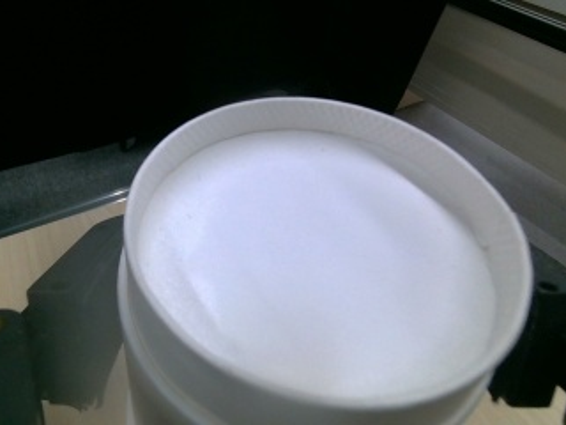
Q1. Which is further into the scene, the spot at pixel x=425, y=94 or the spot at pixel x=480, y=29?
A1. spot at pixel x=425, y=94

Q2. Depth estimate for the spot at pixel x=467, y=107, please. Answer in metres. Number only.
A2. 1.49

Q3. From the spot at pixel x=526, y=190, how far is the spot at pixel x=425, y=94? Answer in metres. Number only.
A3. 0.52

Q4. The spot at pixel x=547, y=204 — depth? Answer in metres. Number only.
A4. 1.40

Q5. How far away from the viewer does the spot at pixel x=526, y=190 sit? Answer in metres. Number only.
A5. 1.46

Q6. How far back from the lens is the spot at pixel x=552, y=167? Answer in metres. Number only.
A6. 1.34

